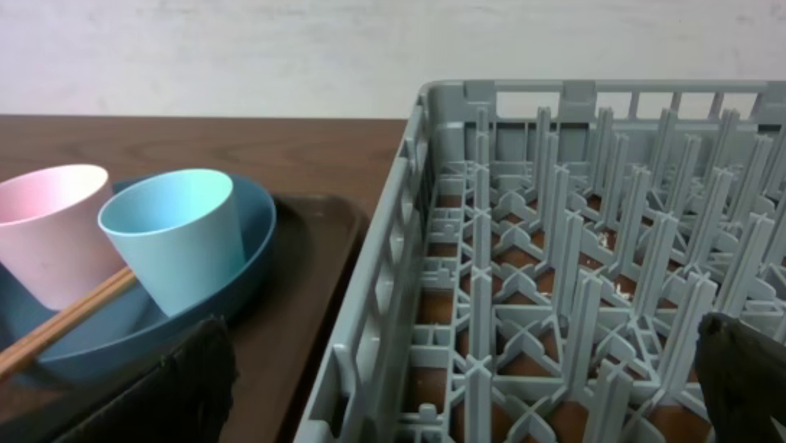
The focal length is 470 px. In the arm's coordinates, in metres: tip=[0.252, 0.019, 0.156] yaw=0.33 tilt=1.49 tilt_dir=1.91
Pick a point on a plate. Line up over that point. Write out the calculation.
Plate: at (149, 329)
Going straight down, the gripper lands: below the picture
Error right in the picture: about -0.171 m
Error up in the picture: about 0.114 m
Picture right, in the arm's axes = (cos(yaw), sin(yaw)) = (cos(0.33), sin(0.33)) = (0.946, 0.324)
Picture up, in the arm's axes = (-sin(yaw), cos(yaw)) = (-0.324, 0.946)
Move = error right * picture right + error up * picture up = -0.171 * (0.946, 0.324) + 0.114 * (-0.324, 0.946) = (-0.199, 0.052) m
New position = tip + move = (0.252, 0.019) + (-0.199, 0.052) = (0.053, 0.071) m
Distance to move = sqrt((-0.199)^2 + 0.052^2) = 0.206 m
Lined up before moving (within 0.02 m)? 0.206 >= 0.02, so no
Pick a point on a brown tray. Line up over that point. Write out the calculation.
Brown tray: at (283, 323)
Going straight down, the gripper lands: below the picture
Error right in the picture: about -0.128 m
Error up in the picture: about 0.169 m
Picture right, in the arm's axes = (cos(yaw), sin(yaw)) = (cos(0.33), sin(0.33)) = (0.946, 0.324)
Picture up, in the arm's axes = (-sin(yaw), cos(yaw)) = (-0.324, 0.946)
Move = error right * picture right + error up * picture up = -0.128 * (0.946, 0.324) + 0.169 * (-0.324, 0.946) = (-0.176, 0.118) m
New position = tip + move = (0.252, 0.019) + (-0.176, 0.118) = (0.076, 0.137) m
Distance to move = sqrt((-0.176)^2 + 0.118^2) = 0.212 m
Lined up before moving (within 0.02 m)? 0.212 >= 0.02, so no
